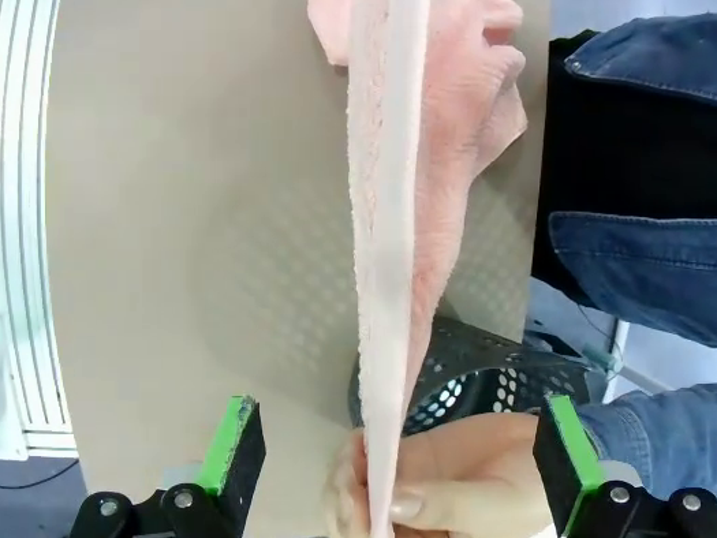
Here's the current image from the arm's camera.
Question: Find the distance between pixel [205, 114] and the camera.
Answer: 487 millimetres.

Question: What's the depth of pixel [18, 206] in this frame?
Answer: 564 millimetres.

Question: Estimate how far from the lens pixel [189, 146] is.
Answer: 490 millimetres.

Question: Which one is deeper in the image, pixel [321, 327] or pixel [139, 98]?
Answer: Pixel [321, 327].

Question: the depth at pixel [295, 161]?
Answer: 525 millimetres.

